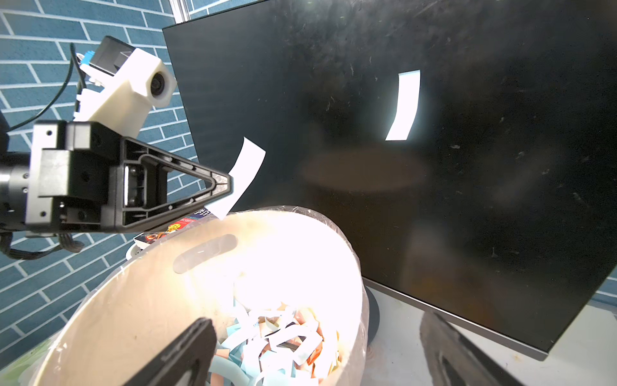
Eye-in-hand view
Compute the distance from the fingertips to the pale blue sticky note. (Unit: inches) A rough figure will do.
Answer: 8
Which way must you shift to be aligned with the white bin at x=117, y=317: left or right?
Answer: left
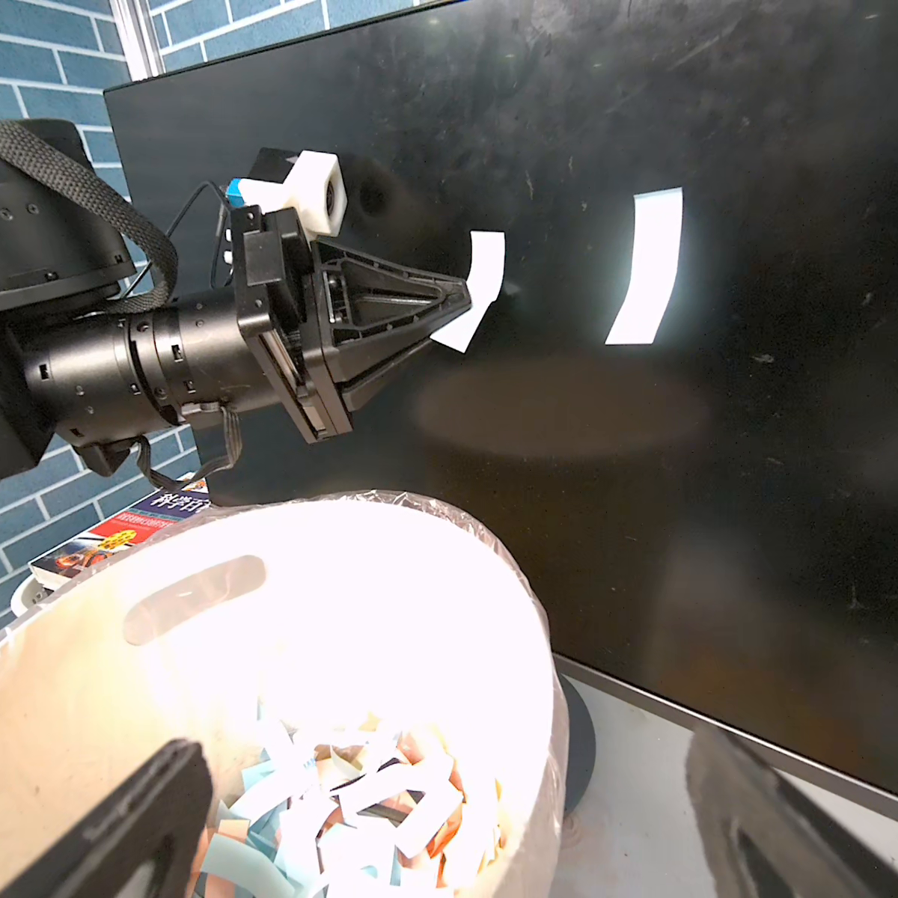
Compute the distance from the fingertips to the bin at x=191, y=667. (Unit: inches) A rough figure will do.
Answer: 12
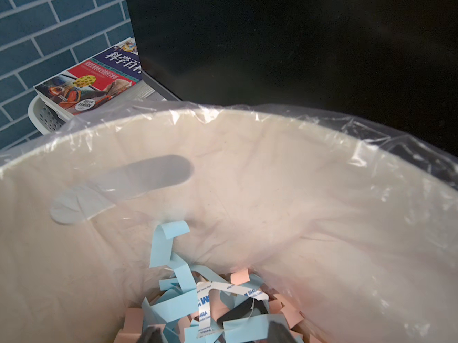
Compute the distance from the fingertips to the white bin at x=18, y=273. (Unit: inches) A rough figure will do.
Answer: 5
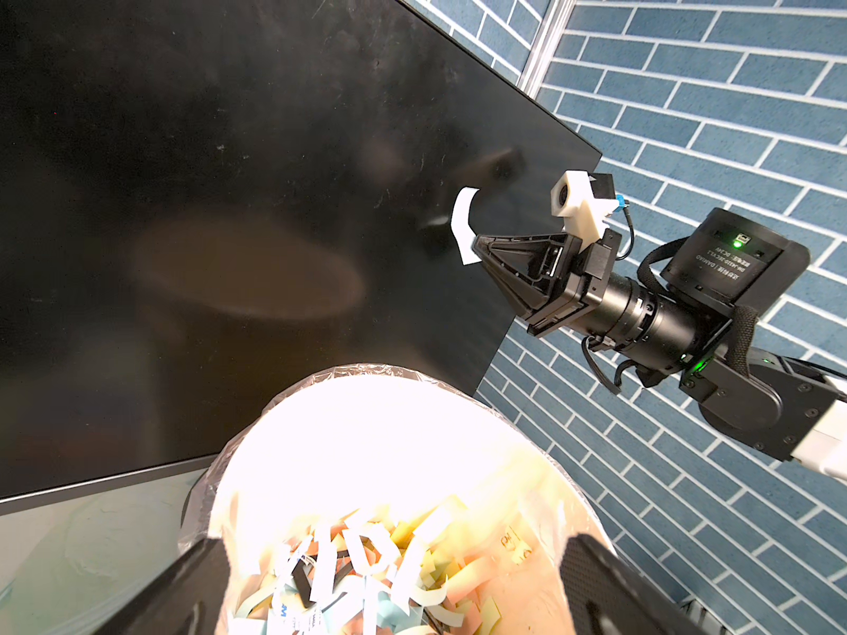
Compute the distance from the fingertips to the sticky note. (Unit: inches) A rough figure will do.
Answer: 12
